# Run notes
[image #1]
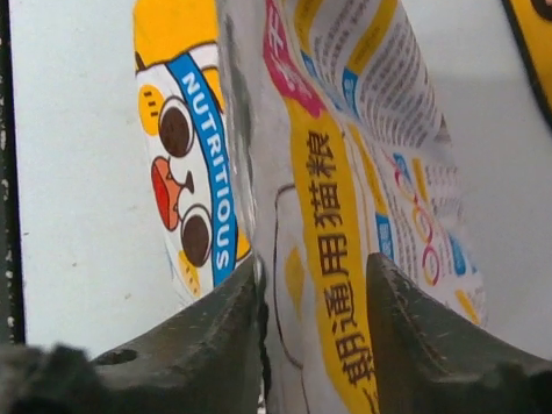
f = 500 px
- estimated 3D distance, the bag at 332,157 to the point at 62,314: 277 mm
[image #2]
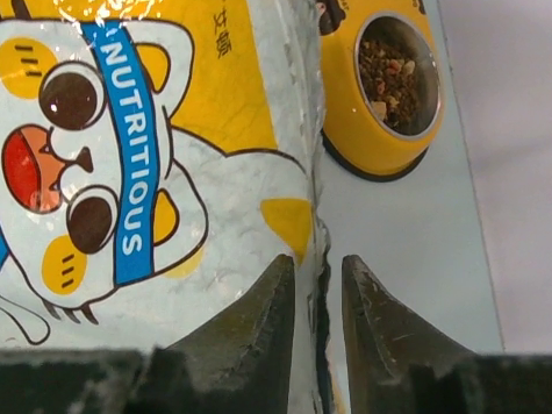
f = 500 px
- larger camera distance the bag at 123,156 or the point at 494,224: the point at 494,224
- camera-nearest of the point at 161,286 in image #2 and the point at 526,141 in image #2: the point at 161,286 in image #2
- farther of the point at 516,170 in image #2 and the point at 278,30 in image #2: the point at 516,170 in image #2
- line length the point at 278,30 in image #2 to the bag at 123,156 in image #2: 75 mm
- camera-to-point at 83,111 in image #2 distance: 197 mm
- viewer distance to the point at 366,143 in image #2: 507 mm
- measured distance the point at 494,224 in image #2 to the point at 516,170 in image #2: 81 mm
